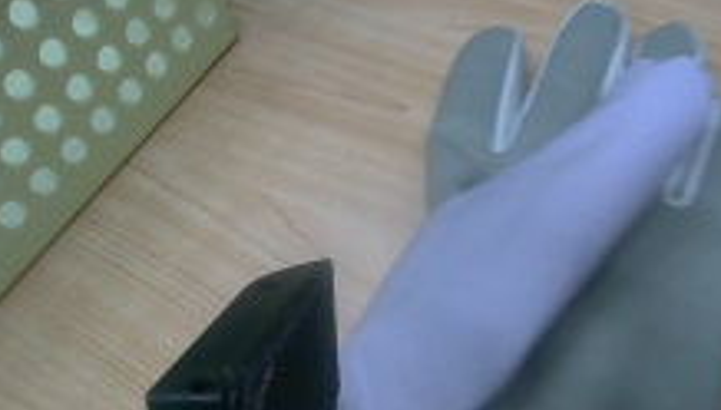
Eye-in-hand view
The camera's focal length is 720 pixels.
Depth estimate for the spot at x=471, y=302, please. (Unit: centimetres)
Approximately 17.4 centimetres.

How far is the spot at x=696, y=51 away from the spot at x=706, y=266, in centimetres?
Best guess: 9.4 centimetres.

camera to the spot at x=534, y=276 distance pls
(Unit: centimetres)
Its depth is about 16.9 centimetres.

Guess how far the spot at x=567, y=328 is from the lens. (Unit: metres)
0.178 metres or so.

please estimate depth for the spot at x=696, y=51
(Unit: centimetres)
It's 24.3 centimetres away.

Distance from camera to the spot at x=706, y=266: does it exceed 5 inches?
Yes

